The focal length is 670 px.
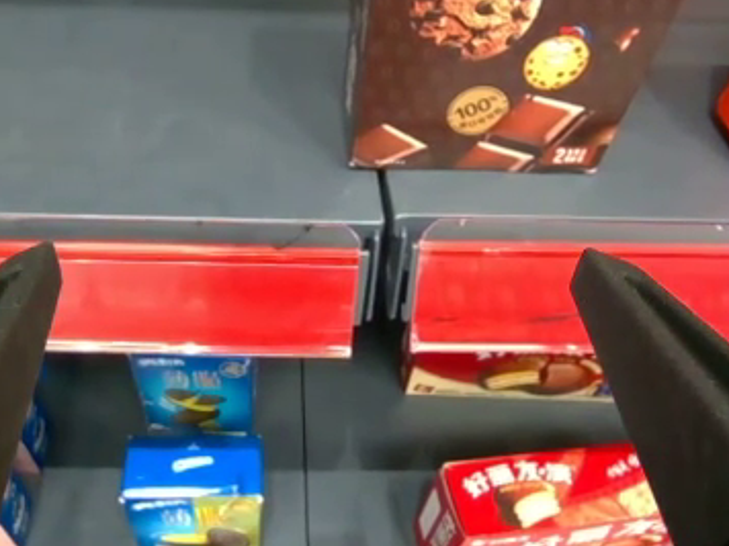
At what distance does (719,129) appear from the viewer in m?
0.283

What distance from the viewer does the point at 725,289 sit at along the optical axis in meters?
0.247

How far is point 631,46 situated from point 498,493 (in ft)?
1.183

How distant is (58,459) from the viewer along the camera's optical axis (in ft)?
1.865

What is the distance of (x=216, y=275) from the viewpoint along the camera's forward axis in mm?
221

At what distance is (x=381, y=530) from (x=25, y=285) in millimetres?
535

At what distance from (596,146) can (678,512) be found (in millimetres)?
168

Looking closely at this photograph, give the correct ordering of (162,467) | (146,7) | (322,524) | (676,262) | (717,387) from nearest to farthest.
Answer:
1. (717,387)
2. (676,262)
3. (146,7)
4. (162,467)
5. (322,524)

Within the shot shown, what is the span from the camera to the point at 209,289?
22.3 cm

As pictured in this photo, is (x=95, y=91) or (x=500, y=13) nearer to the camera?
(x=500, y=13)

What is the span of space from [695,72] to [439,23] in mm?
158

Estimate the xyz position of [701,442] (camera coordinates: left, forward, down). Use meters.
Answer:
(-0.045, 0.096, 0.023)

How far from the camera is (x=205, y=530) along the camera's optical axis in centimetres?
49.4

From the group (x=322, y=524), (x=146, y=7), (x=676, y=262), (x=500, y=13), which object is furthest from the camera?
(x=322, y=524)

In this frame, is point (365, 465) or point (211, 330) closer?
point (211, 330)

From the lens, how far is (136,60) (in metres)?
0.279

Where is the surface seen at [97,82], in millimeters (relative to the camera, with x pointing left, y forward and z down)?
(111, 267, -79)

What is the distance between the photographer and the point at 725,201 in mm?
255

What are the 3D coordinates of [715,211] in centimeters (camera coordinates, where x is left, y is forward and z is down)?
(-12.0, 25.1, -2.1)

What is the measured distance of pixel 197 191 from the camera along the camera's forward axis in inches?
9.17

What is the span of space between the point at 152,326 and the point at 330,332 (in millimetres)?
63

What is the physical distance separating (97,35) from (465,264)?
193mm

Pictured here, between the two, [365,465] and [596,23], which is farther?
[365,465]
